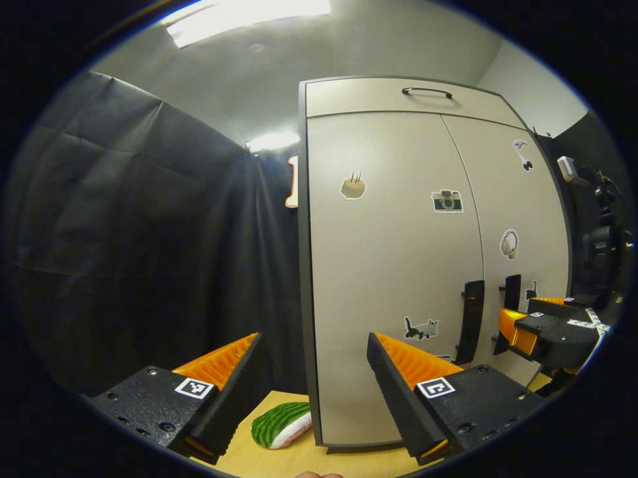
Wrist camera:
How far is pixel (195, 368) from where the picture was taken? 7.9 centimeters.
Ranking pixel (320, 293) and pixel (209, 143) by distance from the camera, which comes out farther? Pixel (209, 143).
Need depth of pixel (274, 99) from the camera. 123.4 centimeters.
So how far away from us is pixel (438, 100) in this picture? 29.1 centimeters.
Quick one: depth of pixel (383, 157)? 29.3 centimeters.
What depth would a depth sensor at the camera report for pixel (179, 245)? 56.0 centimeters.
